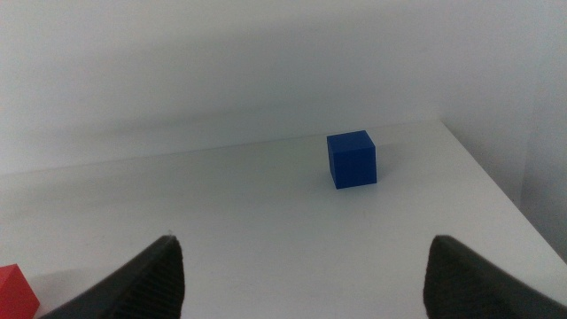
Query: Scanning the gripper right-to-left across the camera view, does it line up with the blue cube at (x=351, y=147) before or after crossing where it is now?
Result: before
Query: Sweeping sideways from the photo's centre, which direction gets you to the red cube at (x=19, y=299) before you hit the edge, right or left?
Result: left
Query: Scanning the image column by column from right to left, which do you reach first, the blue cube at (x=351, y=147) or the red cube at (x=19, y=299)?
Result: the blue cube
